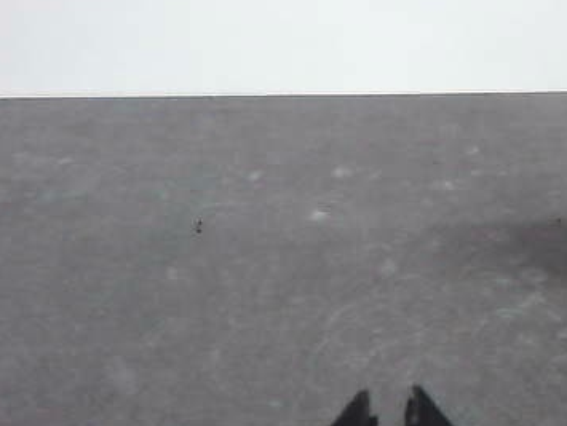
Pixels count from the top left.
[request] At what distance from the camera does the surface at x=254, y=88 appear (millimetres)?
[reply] 735 mm.
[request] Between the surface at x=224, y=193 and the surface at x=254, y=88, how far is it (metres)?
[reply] 0.23 m.
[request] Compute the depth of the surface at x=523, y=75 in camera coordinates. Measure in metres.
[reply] 0.71 m.
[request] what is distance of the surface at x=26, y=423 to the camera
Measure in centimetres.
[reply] 33 cm.
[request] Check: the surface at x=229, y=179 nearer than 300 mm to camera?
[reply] No.
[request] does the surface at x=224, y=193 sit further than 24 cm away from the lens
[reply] Yes.
